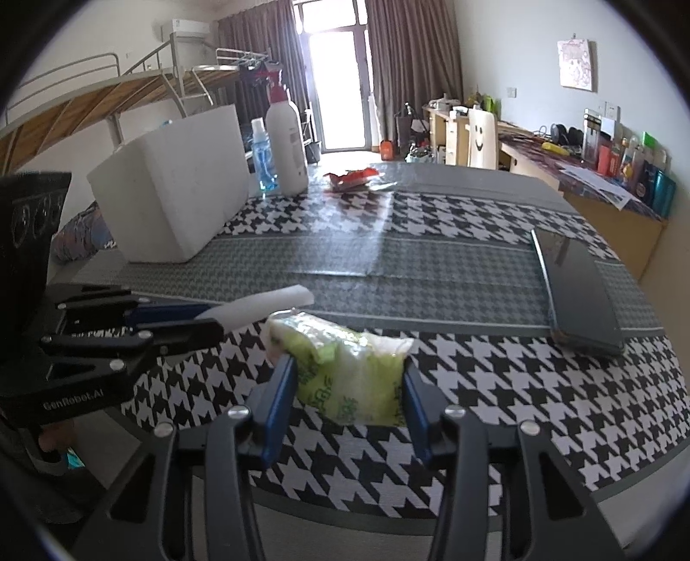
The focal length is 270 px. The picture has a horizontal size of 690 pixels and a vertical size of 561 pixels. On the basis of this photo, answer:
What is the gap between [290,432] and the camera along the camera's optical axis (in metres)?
0.124

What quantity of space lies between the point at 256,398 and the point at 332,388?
3.0cm

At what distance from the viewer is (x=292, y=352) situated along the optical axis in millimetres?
113

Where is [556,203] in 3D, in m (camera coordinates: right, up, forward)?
(0.338, 0.145, 0.303)

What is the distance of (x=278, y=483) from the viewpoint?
0.103 metres

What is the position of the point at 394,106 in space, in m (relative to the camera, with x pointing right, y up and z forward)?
(0.637, 2.422, 2.749)

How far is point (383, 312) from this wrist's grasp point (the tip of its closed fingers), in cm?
6.3

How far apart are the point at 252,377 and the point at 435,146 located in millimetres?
2600

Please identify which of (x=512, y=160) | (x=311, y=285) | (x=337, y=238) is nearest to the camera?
(x=311, y=285)

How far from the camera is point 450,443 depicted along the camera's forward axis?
0.065 m

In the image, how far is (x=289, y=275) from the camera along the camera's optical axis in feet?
0.732

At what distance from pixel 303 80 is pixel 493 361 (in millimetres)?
3901

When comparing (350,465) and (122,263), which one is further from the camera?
(122,263)

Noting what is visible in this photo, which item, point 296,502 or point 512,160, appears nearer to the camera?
point 296,502

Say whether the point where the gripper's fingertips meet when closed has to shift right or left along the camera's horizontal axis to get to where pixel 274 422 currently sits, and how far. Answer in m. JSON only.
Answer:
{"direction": "left", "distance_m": 0.024}

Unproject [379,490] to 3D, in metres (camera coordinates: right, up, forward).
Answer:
(0.016, -0.091, 0.097)

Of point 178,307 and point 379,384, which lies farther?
point 178,307

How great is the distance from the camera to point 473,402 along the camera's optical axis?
12.3 cm

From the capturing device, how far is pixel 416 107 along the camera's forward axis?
106.00 inches

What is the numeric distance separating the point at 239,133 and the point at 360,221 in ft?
0.753

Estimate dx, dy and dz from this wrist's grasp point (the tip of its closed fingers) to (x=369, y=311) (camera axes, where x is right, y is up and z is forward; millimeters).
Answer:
(15, 24, 54)

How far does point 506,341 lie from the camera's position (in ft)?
0.486

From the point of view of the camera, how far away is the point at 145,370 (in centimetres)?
9.6

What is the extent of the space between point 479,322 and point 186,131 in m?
0.342

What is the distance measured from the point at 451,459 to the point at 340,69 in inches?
159.25

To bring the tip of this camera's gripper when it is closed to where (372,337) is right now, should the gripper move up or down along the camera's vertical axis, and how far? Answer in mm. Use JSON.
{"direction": "up", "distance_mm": 19}

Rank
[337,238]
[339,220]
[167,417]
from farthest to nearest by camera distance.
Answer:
[339,220] > [337,238] > [167,417]
